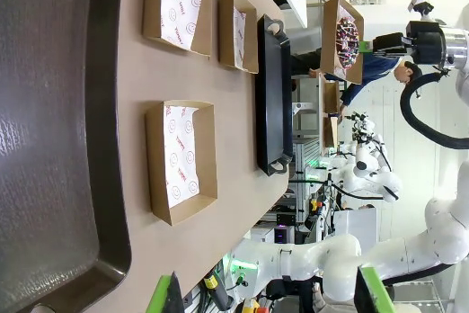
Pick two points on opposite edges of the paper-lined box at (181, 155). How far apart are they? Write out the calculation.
Actual span ≈ 15.7 cm
Endpoints: (179, 100), (184, 219)
Span in the image = √((184 - 179)² + (219 - 100)²) = 119 px
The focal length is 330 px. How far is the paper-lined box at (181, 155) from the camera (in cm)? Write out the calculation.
Depth = focal length × actual span / span in the image = 330 × 15.7 / 119 = 43.5 cm
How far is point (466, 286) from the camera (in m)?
3.246
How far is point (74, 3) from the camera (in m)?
0.231
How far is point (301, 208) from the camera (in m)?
2.464
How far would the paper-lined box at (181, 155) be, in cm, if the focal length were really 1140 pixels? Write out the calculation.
Depth = focal length × actual span / span in the image = 1140 × 15.7 / 119 = 150.4 cm
